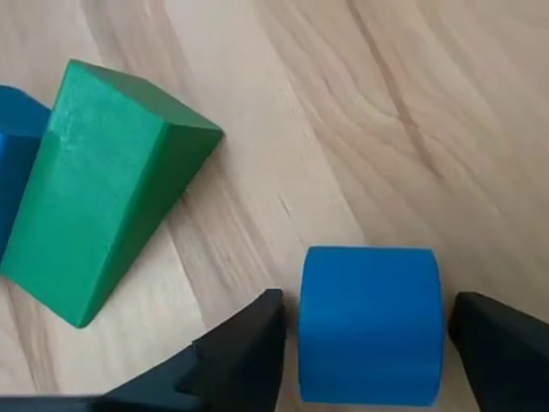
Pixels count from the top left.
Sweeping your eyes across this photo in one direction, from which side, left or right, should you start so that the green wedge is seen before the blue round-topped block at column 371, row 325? left
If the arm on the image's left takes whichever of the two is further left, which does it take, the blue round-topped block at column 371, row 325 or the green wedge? the green wedge
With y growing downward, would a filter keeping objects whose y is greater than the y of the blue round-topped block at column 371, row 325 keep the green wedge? no
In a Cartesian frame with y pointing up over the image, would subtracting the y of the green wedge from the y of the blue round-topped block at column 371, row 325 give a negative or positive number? negative
